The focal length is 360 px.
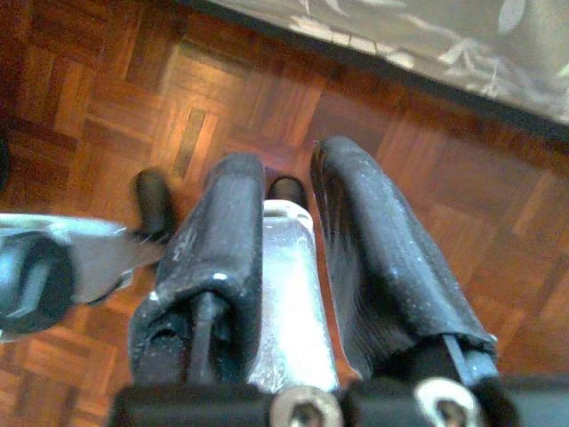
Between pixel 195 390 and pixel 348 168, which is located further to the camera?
pixel 348 168

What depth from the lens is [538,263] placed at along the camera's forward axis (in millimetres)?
688

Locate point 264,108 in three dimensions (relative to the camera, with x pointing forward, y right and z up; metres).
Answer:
(0.641, -0.029, 0.184)

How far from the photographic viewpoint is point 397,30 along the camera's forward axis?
0.499 meters

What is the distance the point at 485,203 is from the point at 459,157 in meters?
0.107

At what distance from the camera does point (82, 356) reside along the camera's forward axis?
2.498ft

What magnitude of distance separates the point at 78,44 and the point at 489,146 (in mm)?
771

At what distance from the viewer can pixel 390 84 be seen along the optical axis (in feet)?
1.977

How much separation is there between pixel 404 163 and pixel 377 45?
22.3 cm

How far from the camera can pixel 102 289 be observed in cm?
41.9

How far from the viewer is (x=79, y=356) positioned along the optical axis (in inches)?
29.98

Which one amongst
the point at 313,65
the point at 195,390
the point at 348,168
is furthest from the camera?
the point at 313,65

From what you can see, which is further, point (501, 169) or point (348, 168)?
point (501, 169)

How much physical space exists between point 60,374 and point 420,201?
0.843 meters

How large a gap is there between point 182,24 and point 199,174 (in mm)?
266

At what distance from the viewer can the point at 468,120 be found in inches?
24.41

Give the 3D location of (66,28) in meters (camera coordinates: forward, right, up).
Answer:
(0.636, -0.386, 0.328)

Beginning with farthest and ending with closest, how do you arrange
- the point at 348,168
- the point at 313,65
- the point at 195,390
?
the point at 313,65, the point at 348,168, the point at 195,390

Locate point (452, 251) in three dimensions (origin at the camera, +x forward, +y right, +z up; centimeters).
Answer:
(69.0, 33.9, -8.0)

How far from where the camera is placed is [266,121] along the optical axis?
0.645 m

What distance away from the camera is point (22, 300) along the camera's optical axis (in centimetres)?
28.1

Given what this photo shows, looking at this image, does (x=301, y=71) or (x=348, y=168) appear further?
(x=301, y=71)

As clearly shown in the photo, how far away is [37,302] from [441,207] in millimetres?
641
